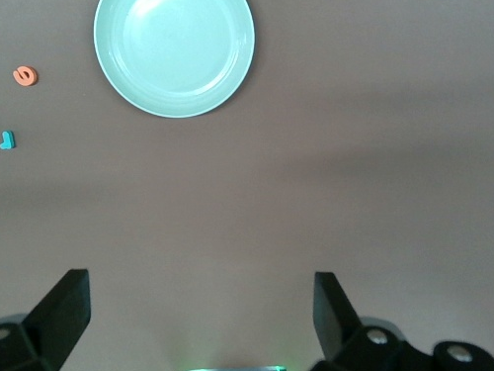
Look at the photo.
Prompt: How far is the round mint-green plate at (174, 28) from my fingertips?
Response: 38.8 cm

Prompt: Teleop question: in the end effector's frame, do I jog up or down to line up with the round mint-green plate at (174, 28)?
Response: up

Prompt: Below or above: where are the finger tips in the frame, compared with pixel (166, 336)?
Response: above

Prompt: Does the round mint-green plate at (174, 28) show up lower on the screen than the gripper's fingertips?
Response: no

